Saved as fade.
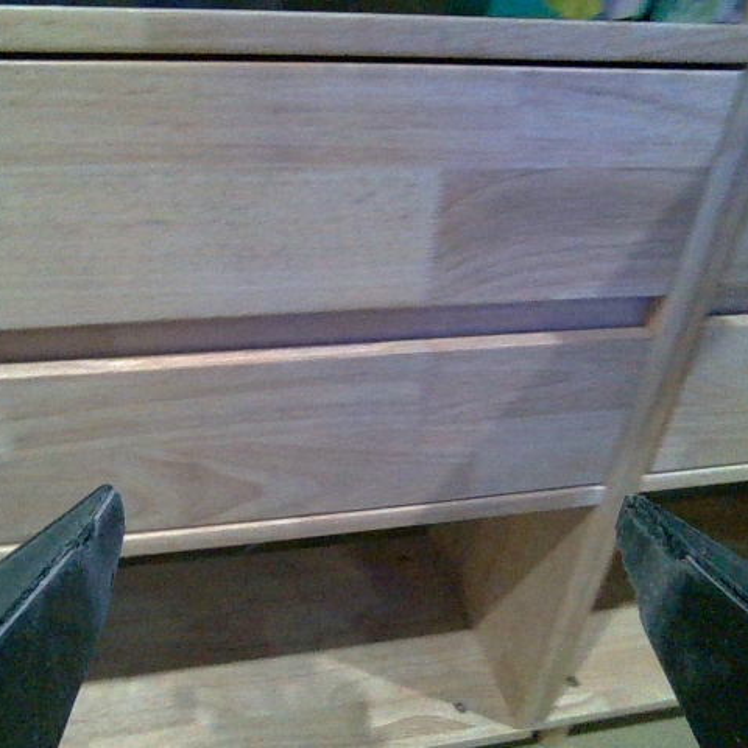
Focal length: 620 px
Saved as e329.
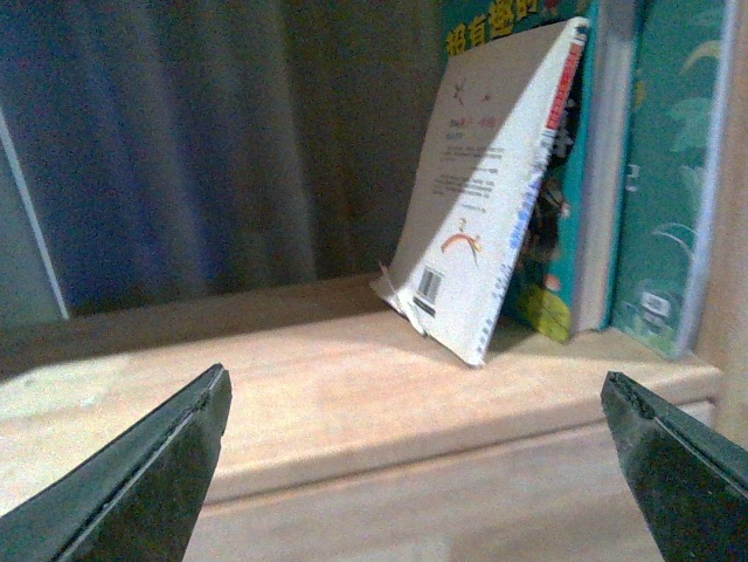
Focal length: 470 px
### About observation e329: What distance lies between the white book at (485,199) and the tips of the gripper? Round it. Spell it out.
Twenty-two centimetres.

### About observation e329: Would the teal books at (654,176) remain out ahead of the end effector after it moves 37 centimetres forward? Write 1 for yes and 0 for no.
0

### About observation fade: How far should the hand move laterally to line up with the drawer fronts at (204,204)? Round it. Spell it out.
Left by six centimetres.

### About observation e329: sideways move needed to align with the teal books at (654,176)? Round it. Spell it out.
Right by sixteen centimetres.

